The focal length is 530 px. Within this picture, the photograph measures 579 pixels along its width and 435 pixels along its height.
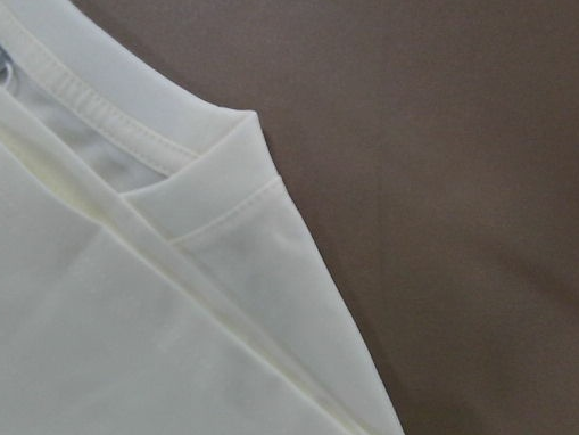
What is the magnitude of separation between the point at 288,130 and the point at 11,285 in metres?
0.107

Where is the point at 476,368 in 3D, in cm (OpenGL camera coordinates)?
(5.7, -4.6, -16.3)

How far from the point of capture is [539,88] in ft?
0.536

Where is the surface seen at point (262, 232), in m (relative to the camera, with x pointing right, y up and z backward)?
(-0.009, -0.005, -0.172)

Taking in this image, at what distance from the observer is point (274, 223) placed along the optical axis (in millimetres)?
172

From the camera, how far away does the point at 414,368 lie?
165mm

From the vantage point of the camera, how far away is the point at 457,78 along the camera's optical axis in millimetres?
166

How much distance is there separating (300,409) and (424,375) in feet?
0.132

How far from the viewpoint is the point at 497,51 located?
0.165m

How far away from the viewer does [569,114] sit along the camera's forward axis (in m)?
0.162

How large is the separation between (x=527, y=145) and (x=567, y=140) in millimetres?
12

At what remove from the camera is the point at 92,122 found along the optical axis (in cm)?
17.9

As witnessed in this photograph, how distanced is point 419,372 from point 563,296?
0.164 feet

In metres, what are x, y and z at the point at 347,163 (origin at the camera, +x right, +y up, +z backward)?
(0.019, 0.018, -0.169)

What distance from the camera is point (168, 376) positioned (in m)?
0.174

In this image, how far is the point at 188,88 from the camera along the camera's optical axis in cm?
17.6

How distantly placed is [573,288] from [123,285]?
5.64 inches

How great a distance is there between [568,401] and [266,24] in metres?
0.152

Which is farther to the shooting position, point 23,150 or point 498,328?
point 23,150
